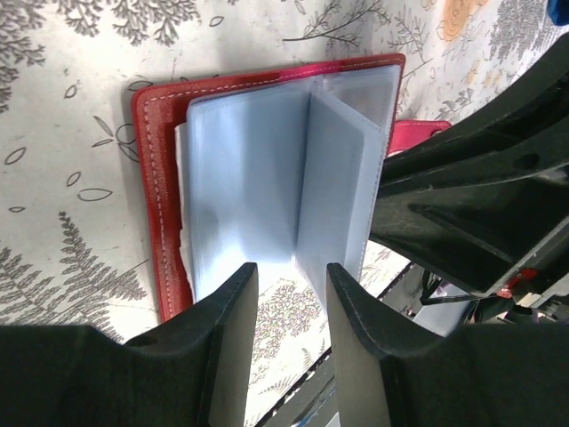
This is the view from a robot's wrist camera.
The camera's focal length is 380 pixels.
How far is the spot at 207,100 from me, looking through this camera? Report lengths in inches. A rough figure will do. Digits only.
5

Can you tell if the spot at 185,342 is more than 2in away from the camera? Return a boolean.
true

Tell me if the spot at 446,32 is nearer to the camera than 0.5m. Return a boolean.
true

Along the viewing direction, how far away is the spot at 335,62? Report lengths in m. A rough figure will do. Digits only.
0.17

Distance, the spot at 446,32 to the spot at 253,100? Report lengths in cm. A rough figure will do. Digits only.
17

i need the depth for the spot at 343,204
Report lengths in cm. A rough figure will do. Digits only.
15

